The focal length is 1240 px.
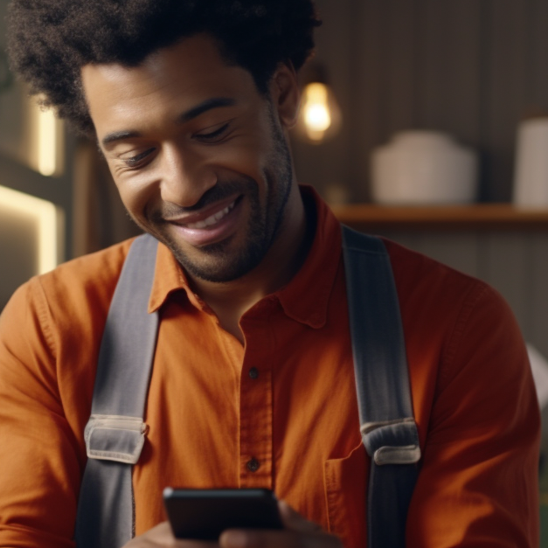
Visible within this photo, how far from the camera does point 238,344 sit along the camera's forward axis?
142 centimetres

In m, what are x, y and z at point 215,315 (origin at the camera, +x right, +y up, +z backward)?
(-0.07, -0.05, -1.44)

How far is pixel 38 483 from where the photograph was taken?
130cm

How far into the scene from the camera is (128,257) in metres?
1.50

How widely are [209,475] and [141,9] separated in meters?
0.51

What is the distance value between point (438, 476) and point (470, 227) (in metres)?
2.88

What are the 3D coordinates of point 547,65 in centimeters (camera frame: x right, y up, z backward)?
(91, 70, -414)

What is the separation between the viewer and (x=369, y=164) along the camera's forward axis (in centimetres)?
427

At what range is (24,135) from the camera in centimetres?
295

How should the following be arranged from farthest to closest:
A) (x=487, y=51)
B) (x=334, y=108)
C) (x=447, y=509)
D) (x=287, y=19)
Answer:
(x=487, y=51) → (x=334, y=108) → (x=287, y=19) → (x=447, y=509)

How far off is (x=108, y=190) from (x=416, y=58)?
138 centimetres

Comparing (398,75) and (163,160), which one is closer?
(163,160)

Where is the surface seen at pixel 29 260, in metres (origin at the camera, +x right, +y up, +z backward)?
(-0.59, 0.03, -2.99)

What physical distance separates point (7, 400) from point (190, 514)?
1.69 feet

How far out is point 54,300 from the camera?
1419 millimetres

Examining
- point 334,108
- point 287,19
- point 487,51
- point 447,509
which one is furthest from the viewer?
point 487,51

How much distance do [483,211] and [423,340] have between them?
2.56 meters

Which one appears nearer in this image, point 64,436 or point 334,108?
point 64,436

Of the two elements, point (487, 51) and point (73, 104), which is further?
point (487, 51)

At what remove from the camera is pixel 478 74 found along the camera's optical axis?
4200 mm

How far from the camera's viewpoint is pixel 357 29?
4.31 metres

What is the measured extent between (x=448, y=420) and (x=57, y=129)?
1.94 m

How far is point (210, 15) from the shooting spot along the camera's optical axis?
1.38 metres
